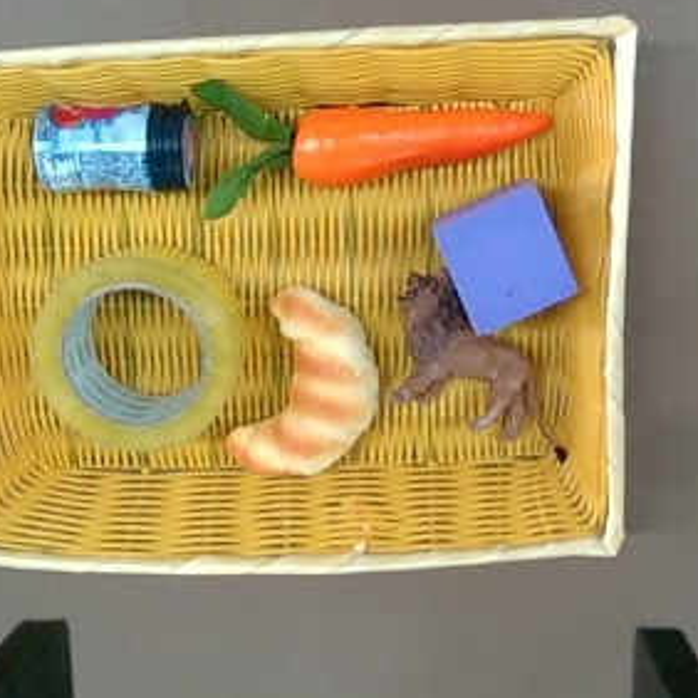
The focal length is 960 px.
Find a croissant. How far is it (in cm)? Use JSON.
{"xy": [332, 397], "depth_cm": 54.4}
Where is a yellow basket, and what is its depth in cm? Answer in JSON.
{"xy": [426, 493], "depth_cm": 57.1}
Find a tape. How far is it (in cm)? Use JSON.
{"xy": [124, 419], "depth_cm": 54.2}
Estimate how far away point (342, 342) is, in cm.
54.3
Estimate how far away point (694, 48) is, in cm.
54.1
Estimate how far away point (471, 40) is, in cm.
48.0
